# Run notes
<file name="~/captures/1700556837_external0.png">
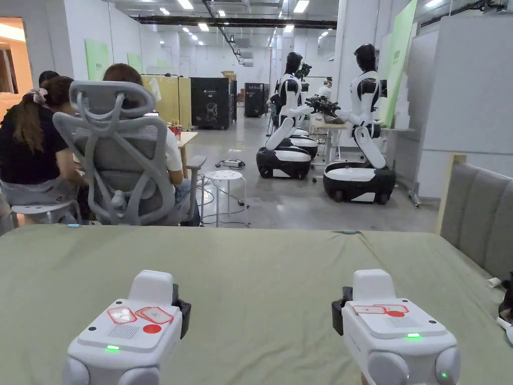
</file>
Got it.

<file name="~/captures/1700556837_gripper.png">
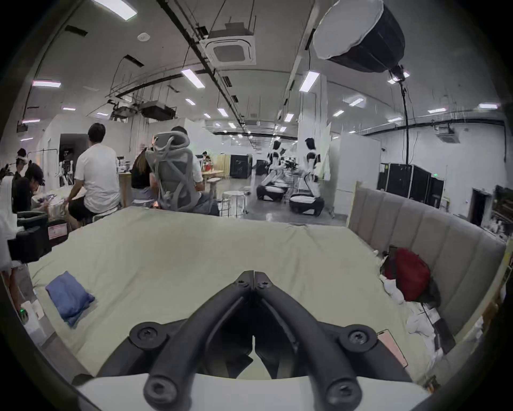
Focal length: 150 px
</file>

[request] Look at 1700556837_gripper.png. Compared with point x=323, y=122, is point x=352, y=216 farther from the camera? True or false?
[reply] false
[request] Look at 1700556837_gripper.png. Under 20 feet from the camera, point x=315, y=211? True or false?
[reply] true
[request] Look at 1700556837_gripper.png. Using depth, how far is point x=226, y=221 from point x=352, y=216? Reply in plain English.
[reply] Somewhere around 3.1 feet.
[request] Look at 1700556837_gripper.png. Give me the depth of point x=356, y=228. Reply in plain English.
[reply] Around 3.1 feet.
